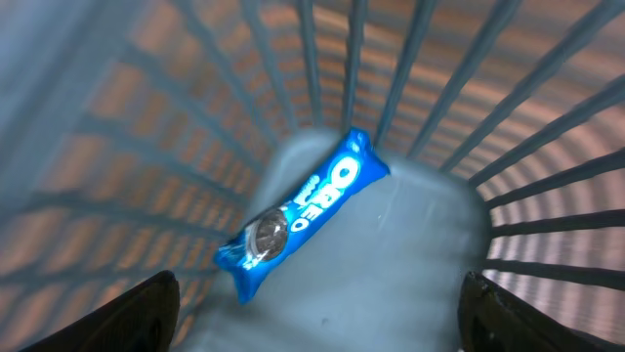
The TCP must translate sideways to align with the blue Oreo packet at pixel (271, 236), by 3.8cm to the left.
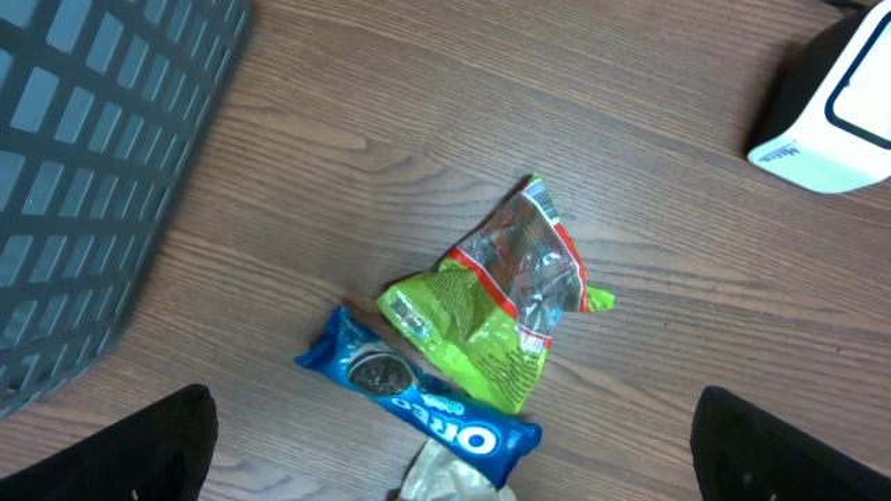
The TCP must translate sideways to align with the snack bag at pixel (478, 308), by 2.4cm to the right.
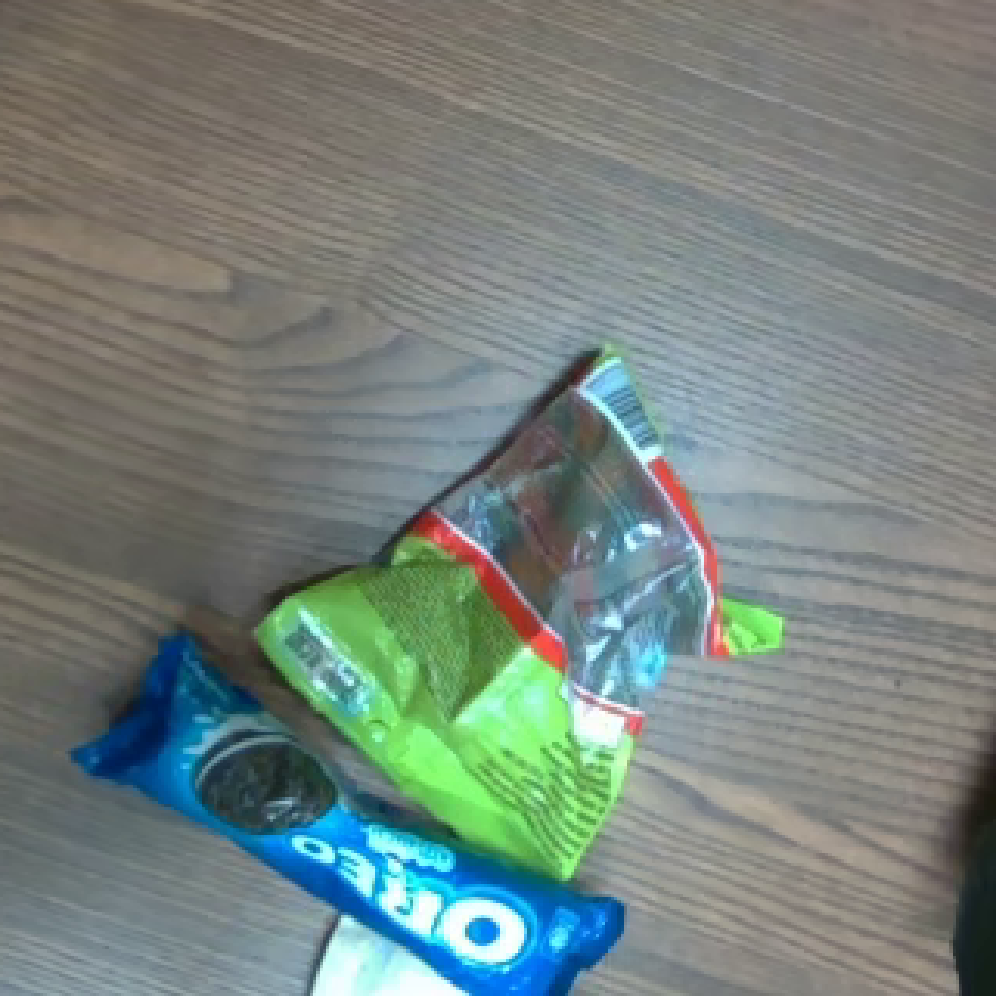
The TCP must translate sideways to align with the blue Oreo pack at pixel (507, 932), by 3.3cm to the right.
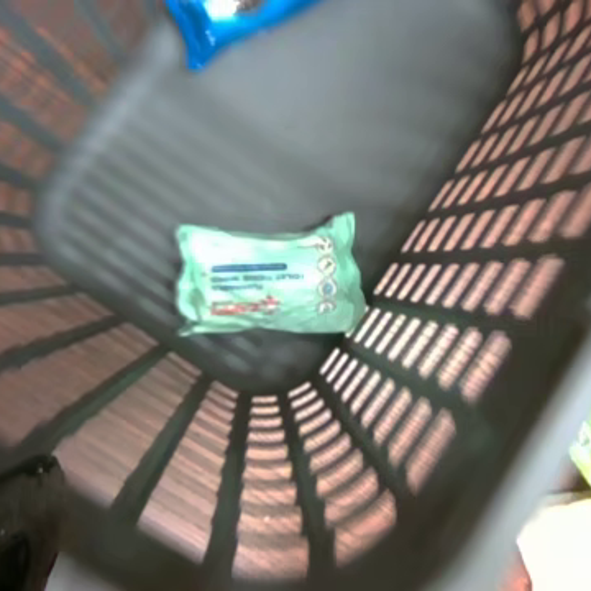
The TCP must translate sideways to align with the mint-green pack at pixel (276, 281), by 4.2cm to the left.
